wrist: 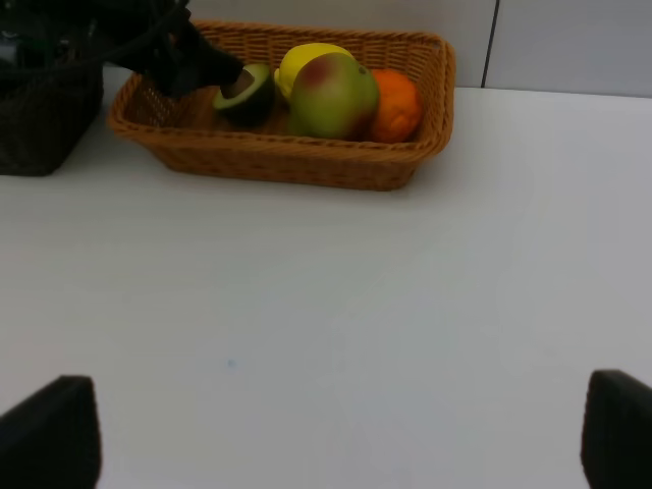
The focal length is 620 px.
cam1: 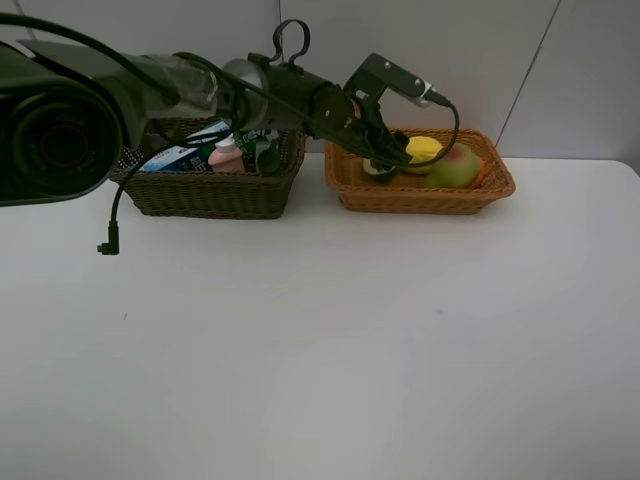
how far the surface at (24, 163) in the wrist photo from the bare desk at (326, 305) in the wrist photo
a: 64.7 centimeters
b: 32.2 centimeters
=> b
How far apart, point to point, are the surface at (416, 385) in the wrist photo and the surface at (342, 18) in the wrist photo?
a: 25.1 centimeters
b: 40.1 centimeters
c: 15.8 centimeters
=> b
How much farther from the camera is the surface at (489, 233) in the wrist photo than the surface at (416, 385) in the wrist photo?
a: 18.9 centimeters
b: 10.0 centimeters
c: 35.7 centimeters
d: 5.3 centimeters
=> b
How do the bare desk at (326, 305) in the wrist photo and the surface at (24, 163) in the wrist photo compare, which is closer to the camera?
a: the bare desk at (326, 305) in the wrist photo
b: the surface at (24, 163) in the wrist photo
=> a
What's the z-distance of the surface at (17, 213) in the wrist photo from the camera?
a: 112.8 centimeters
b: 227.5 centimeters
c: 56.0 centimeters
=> c
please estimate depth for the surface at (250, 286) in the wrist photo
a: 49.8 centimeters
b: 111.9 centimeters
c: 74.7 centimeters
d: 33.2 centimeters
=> a
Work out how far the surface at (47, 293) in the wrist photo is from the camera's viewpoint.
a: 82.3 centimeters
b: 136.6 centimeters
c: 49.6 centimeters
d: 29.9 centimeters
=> c
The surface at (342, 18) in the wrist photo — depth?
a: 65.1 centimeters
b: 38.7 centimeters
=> a
